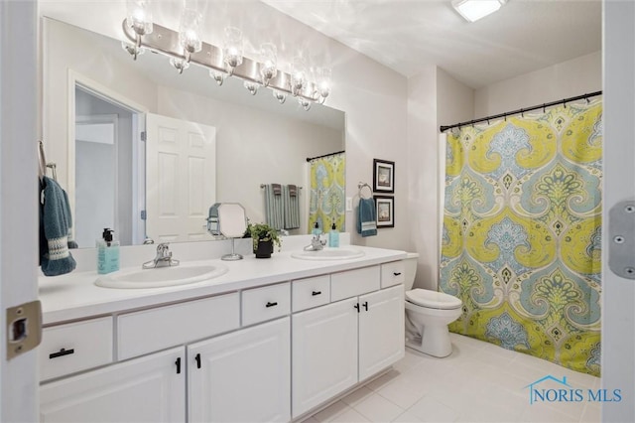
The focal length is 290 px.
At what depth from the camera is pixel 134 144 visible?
1438 mm

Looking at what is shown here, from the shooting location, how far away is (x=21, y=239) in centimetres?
35

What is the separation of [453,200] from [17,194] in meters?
2.81

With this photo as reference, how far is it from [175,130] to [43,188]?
0.70 metres

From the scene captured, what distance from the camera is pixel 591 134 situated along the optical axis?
1.95 metres

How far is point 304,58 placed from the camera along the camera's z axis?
82.7 inches

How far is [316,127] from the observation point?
7.14 ft

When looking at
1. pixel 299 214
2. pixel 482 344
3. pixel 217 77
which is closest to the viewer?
pixel 217 77

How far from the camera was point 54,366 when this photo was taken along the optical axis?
83cm

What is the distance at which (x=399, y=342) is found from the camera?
1911 millimetres

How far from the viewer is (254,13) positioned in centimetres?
184

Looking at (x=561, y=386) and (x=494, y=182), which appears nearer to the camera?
(x=561, y=386)

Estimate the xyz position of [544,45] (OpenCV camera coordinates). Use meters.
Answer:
(1.88, -1.38, 2.37)

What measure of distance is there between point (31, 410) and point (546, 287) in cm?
278

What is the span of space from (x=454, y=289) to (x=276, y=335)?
196 cm

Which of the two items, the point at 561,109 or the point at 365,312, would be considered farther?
the point at 561,109

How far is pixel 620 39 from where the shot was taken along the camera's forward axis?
0.37 metres

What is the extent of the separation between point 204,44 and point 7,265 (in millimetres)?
1665

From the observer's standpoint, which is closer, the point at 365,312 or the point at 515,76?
the point at 365,312

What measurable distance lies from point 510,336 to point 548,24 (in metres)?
2.41

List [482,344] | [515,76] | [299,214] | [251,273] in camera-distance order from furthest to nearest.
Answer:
[515,76] → [482,344] → [299,214] → [251,273]

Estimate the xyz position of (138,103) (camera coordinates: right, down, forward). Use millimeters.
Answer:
(-913, -549, 1458)

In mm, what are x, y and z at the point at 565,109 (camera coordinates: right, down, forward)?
(1790, -735, 2068)
